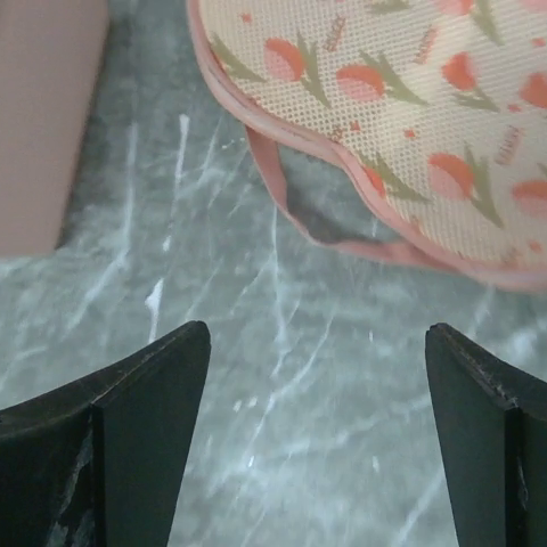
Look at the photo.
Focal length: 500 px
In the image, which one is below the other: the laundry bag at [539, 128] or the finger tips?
The finger tips.
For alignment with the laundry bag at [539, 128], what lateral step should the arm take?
11.0 centimetres to the right.
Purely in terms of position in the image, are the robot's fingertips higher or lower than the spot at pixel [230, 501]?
Higher.
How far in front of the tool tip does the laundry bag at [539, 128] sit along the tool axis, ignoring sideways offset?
About 13.9 centimetres.
